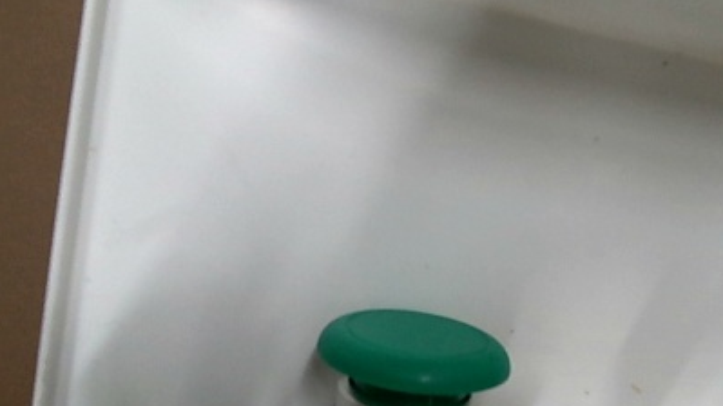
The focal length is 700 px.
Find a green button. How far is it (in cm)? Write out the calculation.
Position in the image: (410, 354)
Opposite edges: (317, 343), (510, 364)
Span in pixels = √((510 - 317)² + (364 - 343)²) = 194 px
Actual span ≈ 3.8 cm
Depth = focal length × actual span / span in pixels = 700 × 3.8 / 194 = 13.7 cm
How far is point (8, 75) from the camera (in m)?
0.209
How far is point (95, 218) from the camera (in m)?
0.139
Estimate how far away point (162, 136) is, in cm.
14.1
